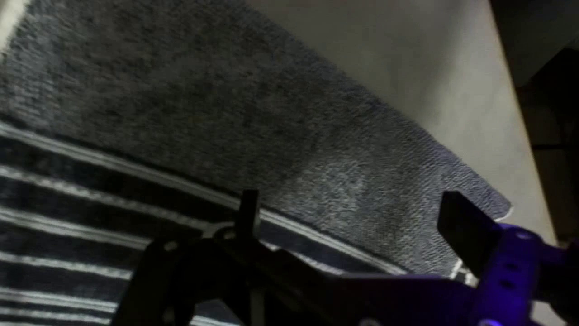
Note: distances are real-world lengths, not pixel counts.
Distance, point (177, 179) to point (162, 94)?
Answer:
It comes to 0.052 metres.
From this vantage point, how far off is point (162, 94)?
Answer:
Somewhere near 0.200 metres.
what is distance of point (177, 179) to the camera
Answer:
Around 0.209 metres.
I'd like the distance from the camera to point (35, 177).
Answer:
Point (35, 177) sits about 0.176 metres away.
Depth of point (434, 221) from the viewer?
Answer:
0.333 metres.
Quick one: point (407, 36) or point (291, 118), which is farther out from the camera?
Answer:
It would be point (407, 36).
